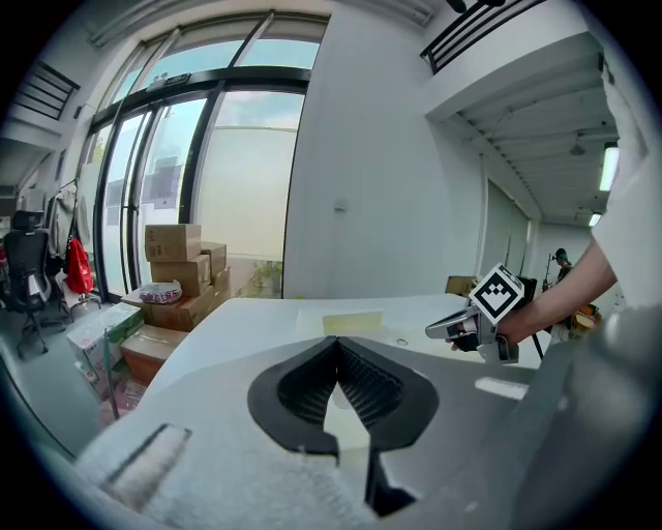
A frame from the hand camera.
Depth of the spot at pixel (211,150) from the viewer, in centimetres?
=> About 103.6 cm
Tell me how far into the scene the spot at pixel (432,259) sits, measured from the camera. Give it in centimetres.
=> About 139.7 cm
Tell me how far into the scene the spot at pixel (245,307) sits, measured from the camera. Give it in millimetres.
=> About 471 mm
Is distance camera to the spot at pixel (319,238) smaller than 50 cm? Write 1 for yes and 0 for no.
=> 0
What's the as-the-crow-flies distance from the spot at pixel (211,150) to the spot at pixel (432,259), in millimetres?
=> About 2364 mm
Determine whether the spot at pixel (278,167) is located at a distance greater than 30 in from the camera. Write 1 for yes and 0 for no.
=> 1
